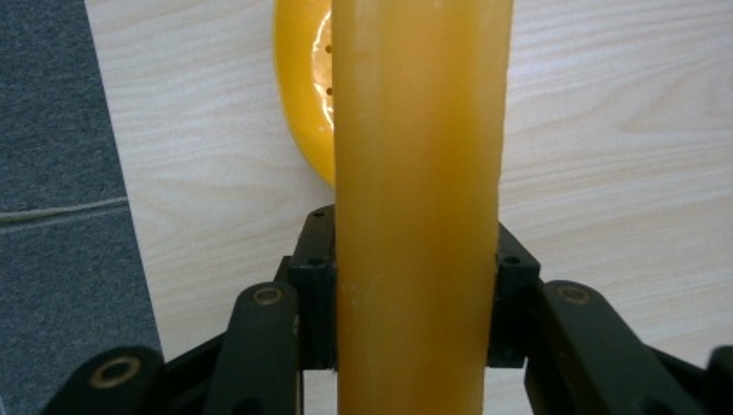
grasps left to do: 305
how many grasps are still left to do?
305 grasps left
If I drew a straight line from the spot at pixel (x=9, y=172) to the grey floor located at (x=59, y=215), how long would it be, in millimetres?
129 mm
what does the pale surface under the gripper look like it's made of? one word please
wood
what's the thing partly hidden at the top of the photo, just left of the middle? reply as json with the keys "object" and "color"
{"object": "shiny rounded item with small holes", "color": "yellow"}
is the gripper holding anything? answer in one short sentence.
yes, it's holding a thick yellowish-orange cylinder.
